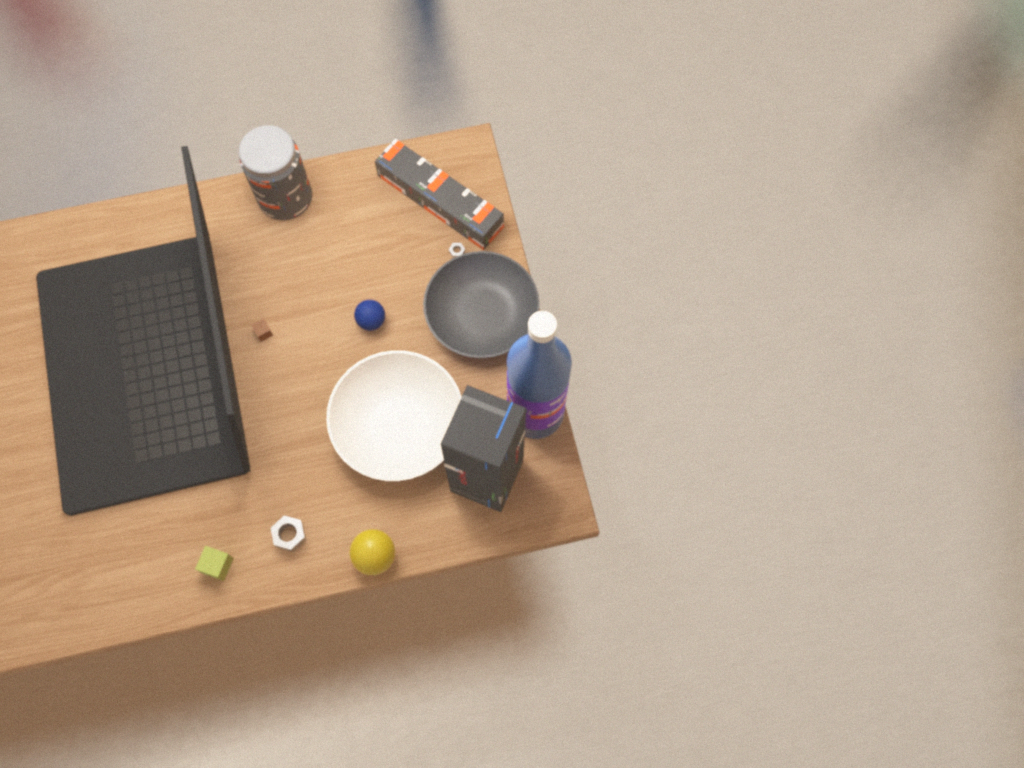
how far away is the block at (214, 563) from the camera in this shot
Approximately 4.3 feet.

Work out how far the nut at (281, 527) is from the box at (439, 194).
I'd say 1.7 feet.

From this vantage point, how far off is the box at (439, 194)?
4.9 feet or so.

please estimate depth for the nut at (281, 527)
About 4.4 feet from the camera.

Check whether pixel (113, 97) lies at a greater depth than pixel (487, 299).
Yes

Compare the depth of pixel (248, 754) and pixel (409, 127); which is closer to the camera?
Pixel (248, 754) sits closer.

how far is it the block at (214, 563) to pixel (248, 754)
approx 2.4 feet

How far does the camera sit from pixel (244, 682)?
It's 6.4 feet away.

